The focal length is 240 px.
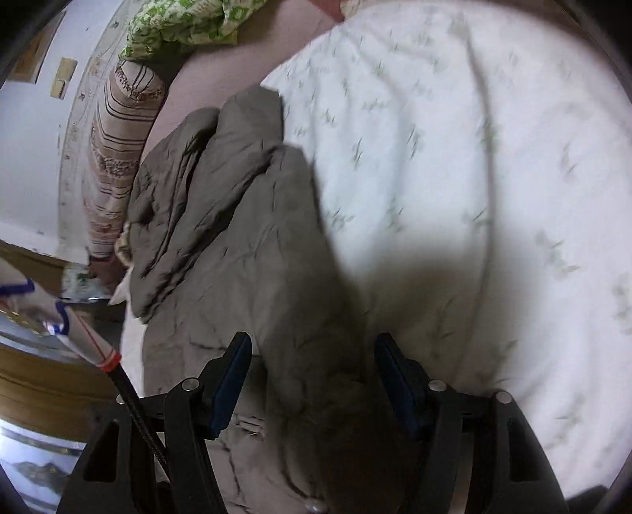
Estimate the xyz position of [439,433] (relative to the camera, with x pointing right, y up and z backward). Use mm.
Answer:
(36, -46, -50)

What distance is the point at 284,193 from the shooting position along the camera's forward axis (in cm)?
17.1

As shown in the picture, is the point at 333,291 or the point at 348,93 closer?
the point at 333,291

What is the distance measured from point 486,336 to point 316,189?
0.508ft

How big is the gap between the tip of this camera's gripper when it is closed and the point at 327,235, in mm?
69

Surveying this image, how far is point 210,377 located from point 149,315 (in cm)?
41.4

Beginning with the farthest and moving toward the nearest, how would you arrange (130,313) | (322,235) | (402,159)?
(130,313)
(322,235)
(402,159)

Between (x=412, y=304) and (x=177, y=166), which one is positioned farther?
(x=177, y=166)

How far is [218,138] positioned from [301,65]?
19.6cm

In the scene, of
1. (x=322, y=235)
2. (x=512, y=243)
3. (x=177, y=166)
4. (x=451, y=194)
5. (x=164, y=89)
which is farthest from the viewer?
(x=164, y=89)

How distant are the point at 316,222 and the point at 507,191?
126mm

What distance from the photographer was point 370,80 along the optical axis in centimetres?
16.9

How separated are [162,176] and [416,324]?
35.7cm

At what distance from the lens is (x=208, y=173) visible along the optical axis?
236 mm

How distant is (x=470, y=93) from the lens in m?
0.100

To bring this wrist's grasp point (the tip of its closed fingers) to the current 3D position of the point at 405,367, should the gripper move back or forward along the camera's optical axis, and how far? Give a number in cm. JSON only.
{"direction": "back", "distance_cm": 4.6}

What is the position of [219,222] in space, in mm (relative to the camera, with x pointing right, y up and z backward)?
(-99, 53, -241)

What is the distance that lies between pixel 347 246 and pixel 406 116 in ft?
0.336

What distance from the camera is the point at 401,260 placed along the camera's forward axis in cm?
11.5

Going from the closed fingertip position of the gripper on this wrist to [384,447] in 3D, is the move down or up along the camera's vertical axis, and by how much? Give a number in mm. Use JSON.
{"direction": "down", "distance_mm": 47}

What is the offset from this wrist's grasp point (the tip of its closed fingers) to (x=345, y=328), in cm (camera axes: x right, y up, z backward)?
(1.7, 0.6, 0.2)

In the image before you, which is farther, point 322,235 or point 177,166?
point 177,166

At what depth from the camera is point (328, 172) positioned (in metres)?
0.177

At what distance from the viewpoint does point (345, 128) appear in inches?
6.91

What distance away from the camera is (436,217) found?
0.104 meters

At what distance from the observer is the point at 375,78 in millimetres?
165

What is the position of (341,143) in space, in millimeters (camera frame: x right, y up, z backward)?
(23, 104, -176)
